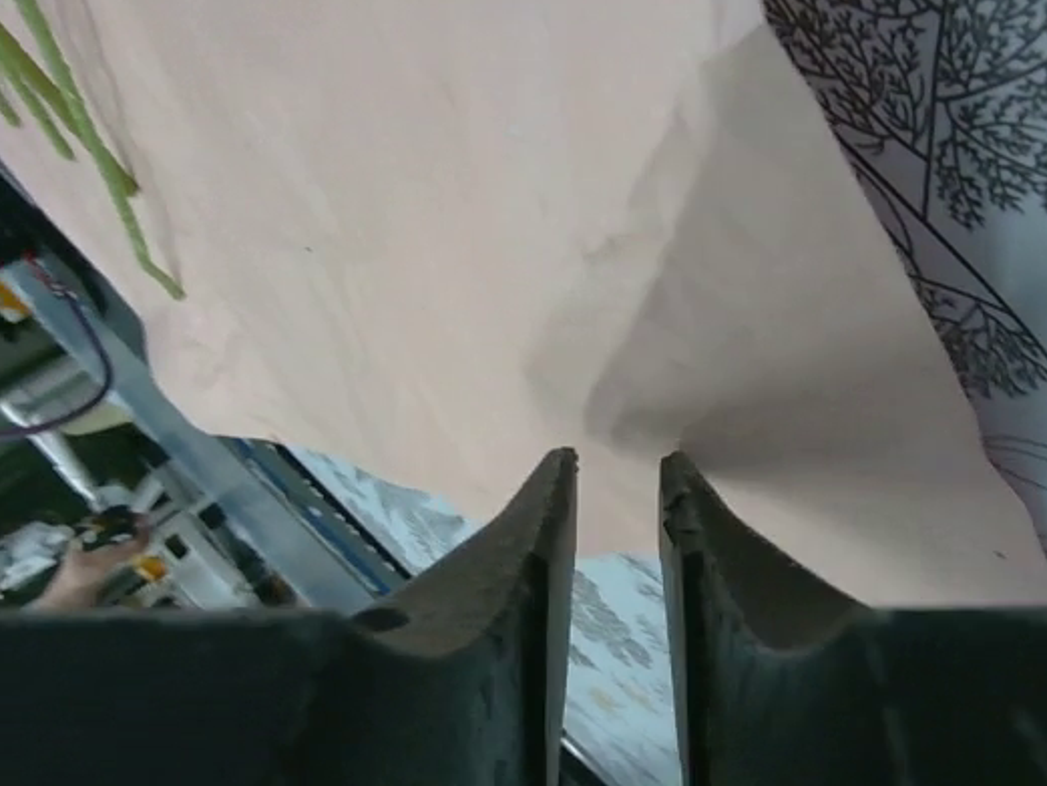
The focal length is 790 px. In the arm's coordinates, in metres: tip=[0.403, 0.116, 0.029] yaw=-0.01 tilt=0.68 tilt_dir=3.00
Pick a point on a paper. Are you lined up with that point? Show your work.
Paper: at (499, 193)
Where the gripper would land if it went straight down: (669, 415)
Offset right in the image: about -0.041 m
Offset up in the image: about 0.036 m
Image right, in the arm's axes = (cos(yaw), sin(yaw)) = (cos(-0.01), sin(-0.01)) = (1.000, -0.010)
Image up, in the arm's axes = (-sin(yaw), cos(yaw)) = (0.010, 1.000)
Move = offset right * image right + offset up * image up = -0.041 * (1.000, -0.010) + 0.036 * (0.010, 1.000) = (-0.041, 0.036) m
Target = tip + move = (0.403, 0.116) + (-0.041, 0.036) = (0.362, 0.152) m
Length of the move = sqrt((-0.041)^2 + 0.036^2) = 0.055 m
Lined up (within 0.02 m)? 0.055 >= 0.02, so no
